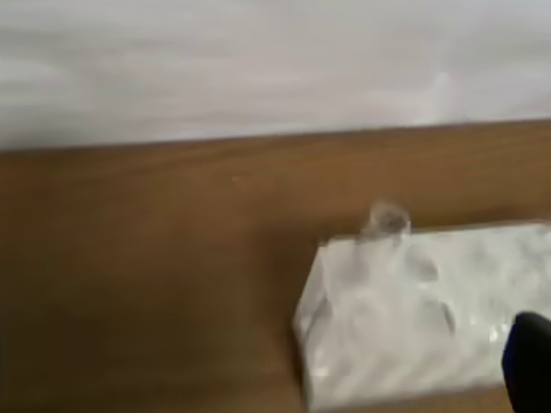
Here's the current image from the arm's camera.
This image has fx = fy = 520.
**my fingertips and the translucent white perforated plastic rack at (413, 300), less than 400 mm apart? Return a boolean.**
True

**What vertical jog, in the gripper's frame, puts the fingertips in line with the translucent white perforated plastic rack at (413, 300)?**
Down: 86 mm

